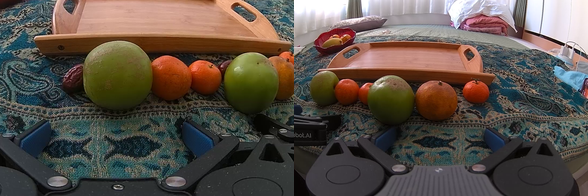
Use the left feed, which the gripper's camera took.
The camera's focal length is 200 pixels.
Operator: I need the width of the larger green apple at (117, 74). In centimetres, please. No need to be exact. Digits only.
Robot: 5
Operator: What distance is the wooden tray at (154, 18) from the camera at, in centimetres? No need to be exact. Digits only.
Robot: 31
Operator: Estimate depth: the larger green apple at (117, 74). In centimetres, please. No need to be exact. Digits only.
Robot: 14
